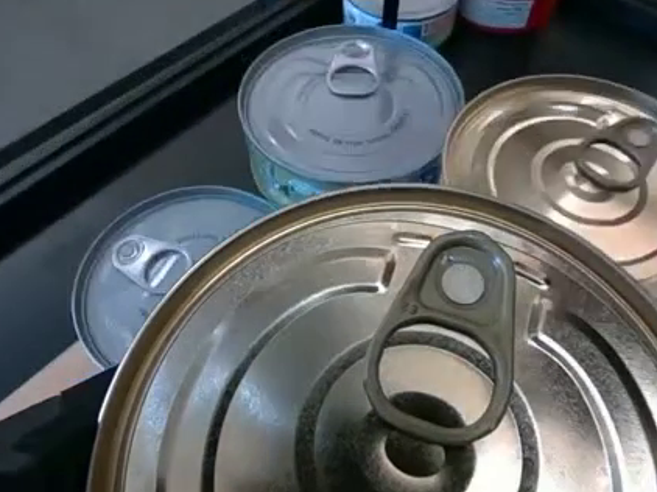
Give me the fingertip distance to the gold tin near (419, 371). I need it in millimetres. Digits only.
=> 28
